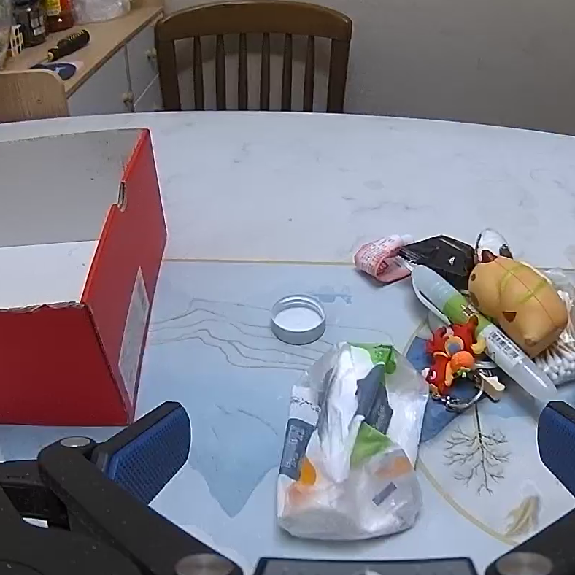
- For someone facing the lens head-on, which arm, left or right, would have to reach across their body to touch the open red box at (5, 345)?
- left
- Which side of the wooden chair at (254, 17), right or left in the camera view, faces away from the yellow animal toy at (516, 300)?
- left
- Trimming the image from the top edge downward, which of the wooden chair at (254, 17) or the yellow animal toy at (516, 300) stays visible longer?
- the yellow animal toy
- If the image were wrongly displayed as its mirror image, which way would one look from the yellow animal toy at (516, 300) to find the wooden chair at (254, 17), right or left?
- right
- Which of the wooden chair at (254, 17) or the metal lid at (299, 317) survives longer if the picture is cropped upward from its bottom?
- the wooden chair
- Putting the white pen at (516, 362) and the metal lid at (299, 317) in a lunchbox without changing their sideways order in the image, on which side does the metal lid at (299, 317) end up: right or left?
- left
